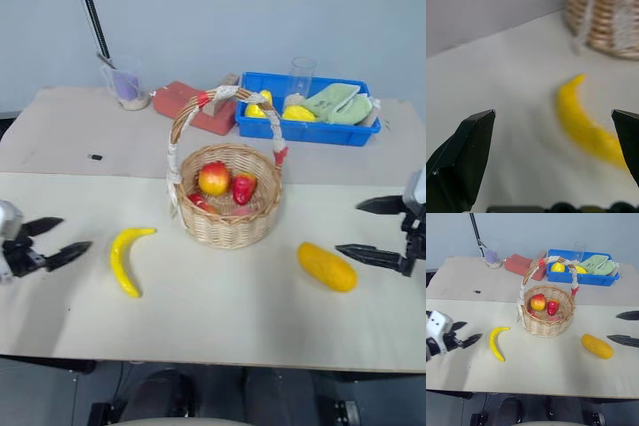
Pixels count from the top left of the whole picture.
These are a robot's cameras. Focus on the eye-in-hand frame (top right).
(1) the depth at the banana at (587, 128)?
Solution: 6.0 in
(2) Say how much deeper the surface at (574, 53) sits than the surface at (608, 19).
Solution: 2.4 in
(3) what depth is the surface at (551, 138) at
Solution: 7.2 in
